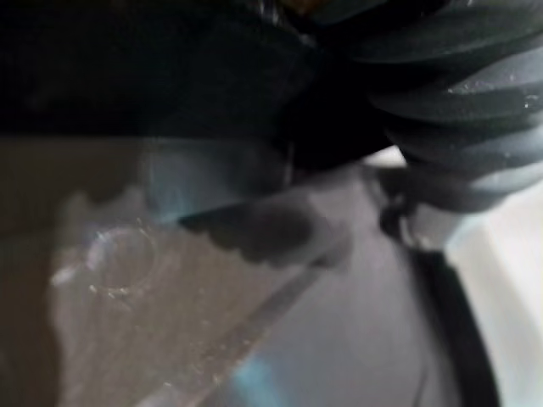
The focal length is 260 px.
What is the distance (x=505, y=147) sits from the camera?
90 mm

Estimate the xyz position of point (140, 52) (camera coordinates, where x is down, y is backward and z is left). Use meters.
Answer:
(-0.071, -0.115, 0.062)

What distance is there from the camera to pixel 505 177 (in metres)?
0.099

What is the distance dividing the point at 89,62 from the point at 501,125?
6.41 inches

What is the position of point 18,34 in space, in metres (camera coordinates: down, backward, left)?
(-0.064, -0.091, 0.095)

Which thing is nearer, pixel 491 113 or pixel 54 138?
pixel 491 113

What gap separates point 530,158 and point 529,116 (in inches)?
0.64

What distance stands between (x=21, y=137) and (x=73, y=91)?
0.037 meters

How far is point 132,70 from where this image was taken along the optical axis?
0.400 ft

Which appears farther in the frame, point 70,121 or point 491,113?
point 70,121

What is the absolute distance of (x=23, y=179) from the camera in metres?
0.126

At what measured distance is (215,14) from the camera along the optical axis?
3.20 inches

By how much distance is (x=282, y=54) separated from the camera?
126mm

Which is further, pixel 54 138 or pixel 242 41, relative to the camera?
pixel 54 138

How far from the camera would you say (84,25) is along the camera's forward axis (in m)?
0.098

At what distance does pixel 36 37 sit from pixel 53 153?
60mm

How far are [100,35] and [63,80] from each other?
0.028m

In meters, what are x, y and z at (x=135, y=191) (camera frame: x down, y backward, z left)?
(-0.012, -0.160, 0.090)

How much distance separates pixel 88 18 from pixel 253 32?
6.5 centimetres

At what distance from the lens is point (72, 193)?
139mm

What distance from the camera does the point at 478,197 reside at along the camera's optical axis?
0.108 m
